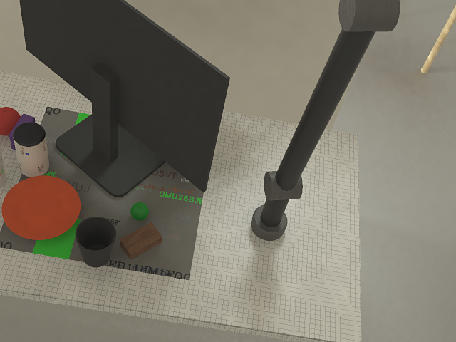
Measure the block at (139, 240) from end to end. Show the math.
True size ~ 8.4 cm
Edges: (123, 250), (157, 231)
Size in the image = sqrt((157 - 123)**2 + (250 - 231)**2) = 39 px
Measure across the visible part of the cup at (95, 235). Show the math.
True size ~ 10.0 cm
Edges: (90, 217), (105, 263)
Size in the image = sqrt((105 - 90)**2 + (263 - 217)**2) = 48 px
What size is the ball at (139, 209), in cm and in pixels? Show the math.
True size ~ 3.8 cm
Edges: (139, 202), (139, 220)
Size in the image = 220 - 202 = 18 px
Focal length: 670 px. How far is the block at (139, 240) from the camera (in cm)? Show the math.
Distance = focal length * true size / size in the image = 670 * 8.4 / 39 = 144.3 cm
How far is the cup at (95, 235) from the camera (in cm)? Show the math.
Distance = focal length * true size / size in the image = 670 * 10.0 / 48 = 139.6 cm
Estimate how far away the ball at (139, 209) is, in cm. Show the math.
Distance = focal length * true size / size in the image = 670 * 3.8 / 18 = 141.4 cm
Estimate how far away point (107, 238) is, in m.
1.383
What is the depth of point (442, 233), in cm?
247.1
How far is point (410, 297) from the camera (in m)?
2.294
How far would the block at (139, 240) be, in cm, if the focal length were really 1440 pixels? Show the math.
Distance = focal length * true size / size in the image = 1440 * 8.4 / 39 = 310.2 cm
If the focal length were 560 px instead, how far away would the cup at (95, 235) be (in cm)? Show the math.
Distance = focal length * true size / size in the image = 560 * 10.0 / 48 = 116.7 cm
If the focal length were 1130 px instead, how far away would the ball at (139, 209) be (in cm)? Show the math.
Distance = focal length * true size / size in the image = 1130 * 3.8 / 18 = 238.6 cm
